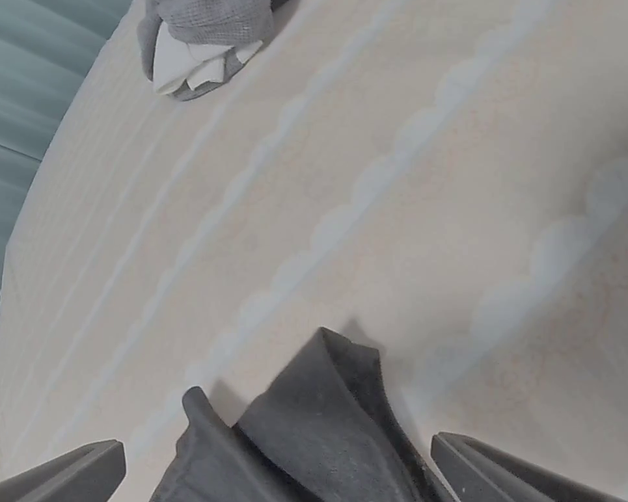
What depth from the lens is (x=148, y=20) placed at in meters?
0.299

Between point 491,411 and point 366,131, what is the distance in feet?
0.429

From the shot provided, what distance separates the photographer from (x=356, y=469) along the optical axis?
116 millimetres

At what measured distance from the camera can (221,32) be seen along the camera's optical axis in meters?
0.220

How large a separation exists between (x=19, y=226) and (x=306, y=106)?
1.286 m

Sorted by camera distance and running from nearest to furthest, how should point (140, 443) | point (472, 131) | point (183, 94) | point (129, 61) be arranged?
point (472, 131) → point (140, 443) → point (183, 94) → point (129, 61)

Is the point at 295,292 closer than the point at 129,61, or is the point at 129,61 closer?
the point at 295,292

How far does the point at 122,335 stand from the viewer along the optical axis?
24.4 centimetres

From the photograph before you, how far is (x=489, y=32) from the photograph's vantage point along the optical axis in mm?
137

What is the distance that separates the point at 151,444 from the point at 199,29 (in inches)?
11.80

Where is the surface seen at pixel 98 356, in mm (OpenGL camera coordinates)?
(-198, -97, -264)

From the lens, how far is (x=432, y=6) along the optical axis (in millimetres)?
160

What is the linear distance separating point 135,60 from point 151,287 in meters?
0.467

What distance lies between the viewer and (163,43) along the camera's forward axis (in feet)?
0.841

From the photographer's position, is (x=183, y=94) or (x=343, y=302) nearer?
(x=343, y=302)

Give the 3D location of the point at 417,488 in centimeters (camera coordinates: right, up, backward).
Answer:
(3.9, -8.3, -10.2)

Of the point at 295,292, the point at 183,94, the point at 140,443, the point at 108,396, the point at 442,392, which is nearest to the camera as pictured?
the point at 442,392

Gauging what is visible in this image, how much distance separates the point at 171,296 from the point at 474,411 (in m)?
0.191

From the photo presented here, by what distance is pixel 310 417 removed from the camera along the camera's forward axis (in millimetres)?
124

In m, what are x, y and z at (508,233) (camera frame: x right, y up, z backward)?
(0.070, 0.007, -0.114)

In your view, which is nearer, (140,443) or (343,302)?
(343,302)

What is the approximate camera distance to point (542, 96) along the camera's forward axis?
0.118 metres

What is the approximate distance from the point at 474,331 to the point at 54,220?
2.266 feet
